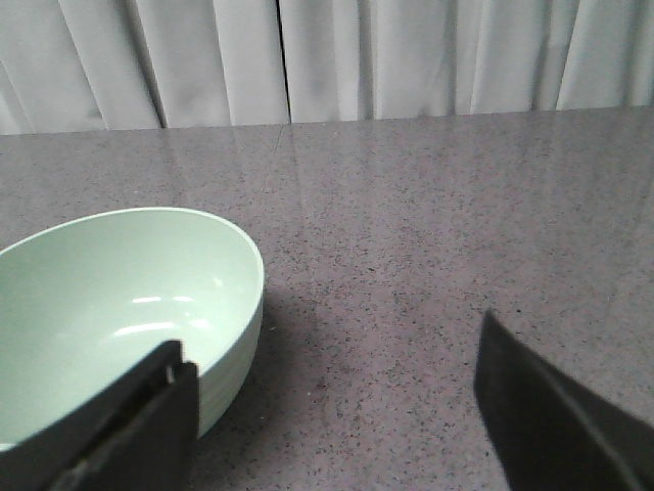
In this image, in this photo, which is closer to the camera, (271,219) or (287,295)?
(287,295)

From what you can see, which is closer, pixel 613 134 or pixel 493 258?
pixel 493 258

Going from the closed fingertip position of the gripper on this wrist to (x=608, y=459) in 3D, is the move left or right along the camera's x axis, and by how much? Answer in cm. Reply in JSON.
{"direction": "right", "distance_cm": 3.4}

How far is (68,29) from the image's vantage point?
0.703m

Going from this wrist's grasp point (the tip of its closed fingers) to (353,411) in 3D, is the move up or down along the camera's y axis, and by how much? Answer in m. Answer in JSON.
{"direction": "down", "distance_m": 0.087}

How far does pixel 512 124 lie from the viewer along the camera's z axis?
0.713 m

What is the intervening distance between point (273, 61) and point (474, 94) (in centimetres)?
29.5

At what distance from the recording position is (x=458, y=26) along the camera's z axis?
0.686 metres

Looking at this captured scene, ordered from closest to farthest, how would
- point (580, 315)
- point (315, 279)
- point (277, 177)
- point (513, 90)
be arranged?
point (580, 315), point (315, 279), point (277, 177), point (513, 90)

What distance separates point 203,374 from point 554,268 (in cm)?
33.2

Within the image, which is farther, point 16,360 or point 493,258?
point 493,258

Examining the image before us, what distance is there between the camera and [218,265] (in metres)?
0.373

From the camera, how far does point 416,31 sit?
0.688 m

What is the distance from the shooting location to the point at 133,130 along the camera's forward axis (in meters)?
0.783

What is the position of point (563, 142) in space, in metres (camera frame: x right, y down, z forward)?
(0.308, -0.117, 0.653)

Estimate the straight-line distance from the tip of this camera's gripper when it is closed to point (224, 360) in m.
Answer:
0.152

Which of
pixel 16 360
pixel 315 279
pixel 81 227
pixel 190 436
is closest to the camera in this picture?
pixel 190 436

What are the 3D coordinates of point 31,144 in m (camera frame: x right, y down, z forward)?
(-0.438, -0.133, 0.760)

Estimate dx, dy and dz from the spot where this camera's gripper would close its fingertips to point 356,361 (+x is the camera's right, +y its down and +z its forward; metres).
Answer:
(0.021, 0.063, 0.256)

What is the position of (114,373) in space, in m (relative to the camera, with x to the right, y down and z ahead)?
(-0.150, 0.101, 0.365)

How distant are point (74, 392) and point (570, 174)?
542 mm

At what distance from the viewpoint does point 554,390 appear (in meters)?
0.085

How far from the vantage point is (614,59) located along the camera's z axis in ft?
2.284

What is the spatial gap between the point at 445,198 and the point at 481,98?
0.260 metres

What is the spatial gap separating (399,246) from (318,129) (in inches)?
12.43

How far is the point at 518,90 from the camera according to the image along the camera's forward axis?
0.728 m

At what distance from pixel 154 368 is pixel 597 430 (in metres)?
0.075
